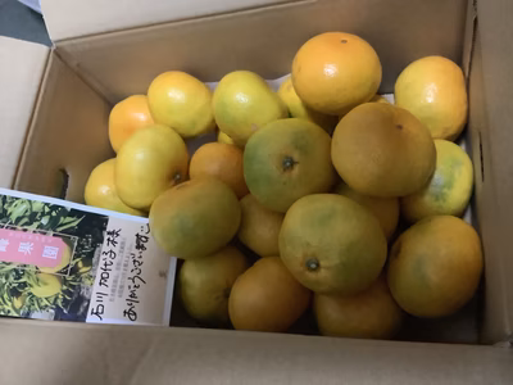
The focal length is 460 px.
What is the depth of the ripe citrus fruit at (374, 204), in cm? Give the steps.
Edges: (341, 180), (395, 232)
Real size ≈ 7.1 cm
Size in the image = sqrt((395 - 341)^2 + (232 - 180)^2) = 75 px
Distance from the camera = focal length * real size / size in the image = 460 * 7.1 / 75 = 43.5 cm
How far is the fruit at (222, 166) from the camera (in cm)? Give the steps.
Edges: (189, 170), (243, 170)
Real size ≈ 5.8 cm
Size in the image = 243 - 189 = 54 px
Distance from the camera = focal length * real size / size in the image = 460 * 5.8 / 54 = 49.4 cm
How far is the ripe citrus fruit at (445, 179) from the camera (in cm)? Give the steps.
Edges: (437, 139), (437, 215)
Real size ≈ 7.0 cm
Size in the image = 215 - 139 = 76 px
Distance from the camera = focal length * real size / size in the image = 460 * 7.0 / 76 = 42.4 cm
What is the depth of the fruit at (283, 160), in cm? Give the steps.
Edges: (284, 118), (284, 213)
Real size ≈ 8.3 cm
Size in the image = 213 - 118 = 95 px
Distance from the camera = focal length * real size / size in the image = 460 * 8.3 / 95 = 40.2 cm
